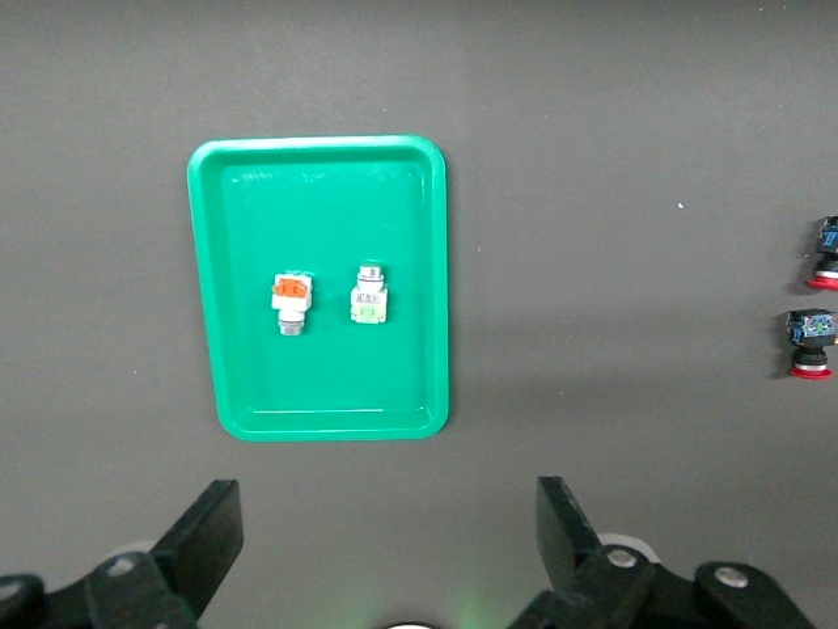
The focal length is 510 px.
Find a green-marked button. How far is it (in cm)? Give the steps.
Position in the image: (369, 296)
Edge pixels: (369, 265), (369, 323)
Size in the image = 323 - 265 = 58 px
Real size ≈ 6.2 cm
Distance = focal length * real size / size in the image = 510 * 6.2 / 58 = 54.5 cm
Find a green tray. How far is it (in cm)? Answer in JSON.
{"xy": [250, 380], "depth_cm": 59.4}
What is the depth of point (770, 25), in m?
0.504
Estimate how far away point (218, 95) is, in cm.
52.3
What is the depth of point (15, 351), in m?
0.590
